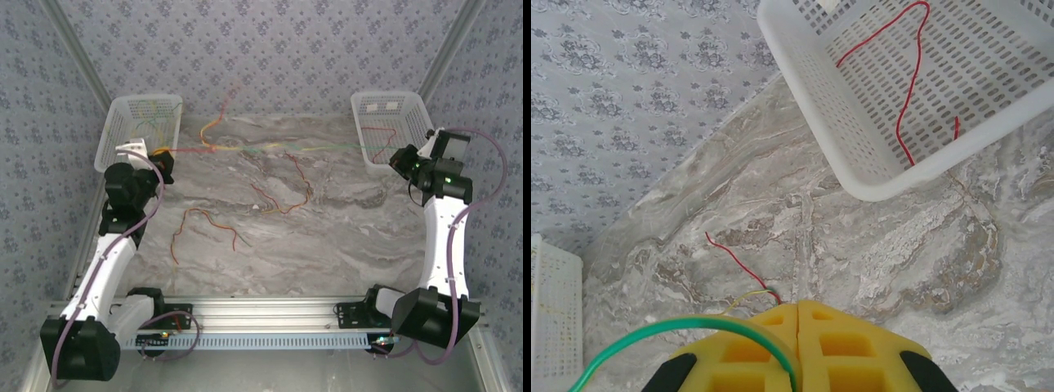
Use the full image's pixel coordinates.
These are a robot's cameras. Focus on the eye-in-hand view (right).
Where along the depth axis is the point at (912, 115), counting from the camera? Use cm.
37.2 cm
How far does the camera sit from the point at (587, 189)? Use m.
0.637 m
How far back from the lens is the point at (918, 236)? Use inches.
13.4 in
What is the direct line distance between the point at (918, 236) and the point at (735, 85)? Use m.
0.391 m
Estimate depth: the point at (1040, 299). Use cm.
27.1 cm
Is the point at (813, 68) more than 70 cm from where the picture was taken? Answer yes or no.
no
